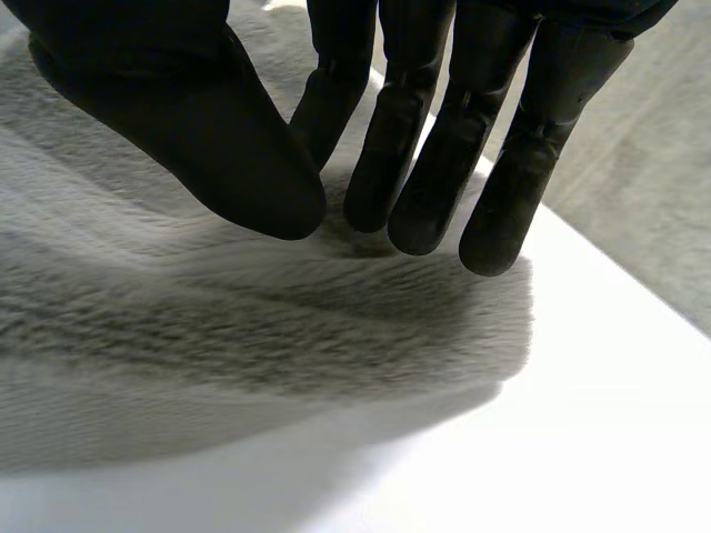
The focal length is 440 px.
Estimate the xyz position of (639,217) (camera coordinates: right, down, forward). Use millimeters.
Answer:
(353, -56, 532)

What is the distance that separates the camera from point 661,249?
51.9 cm

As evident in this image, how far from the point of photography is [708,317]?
493 millimetres

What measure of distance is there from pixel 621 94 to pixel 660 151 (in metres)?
0.085

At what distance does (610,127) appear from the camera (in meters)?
0.546

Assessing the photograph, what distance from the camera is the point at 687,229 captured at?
502 millimetres

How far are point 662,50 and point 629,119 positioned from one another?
0.080 metres

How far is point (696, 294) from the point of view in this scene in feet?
1.641

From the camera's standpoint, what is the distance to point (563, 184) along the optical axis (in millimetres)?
587

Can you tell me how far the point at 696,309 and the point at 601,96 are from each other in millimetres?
282

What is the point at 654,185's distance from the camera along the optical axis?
0.519 metres

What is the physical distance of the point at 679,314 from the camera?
1.665 ft

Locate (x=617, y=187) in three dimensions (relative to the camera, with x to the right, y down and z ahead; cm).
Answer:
(33.4, -9.5, 54.6)

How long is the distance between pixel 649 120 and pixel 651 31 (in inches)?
4.05

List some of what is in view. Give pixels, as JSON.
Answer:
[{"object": "towel", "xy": [223, 322]}]
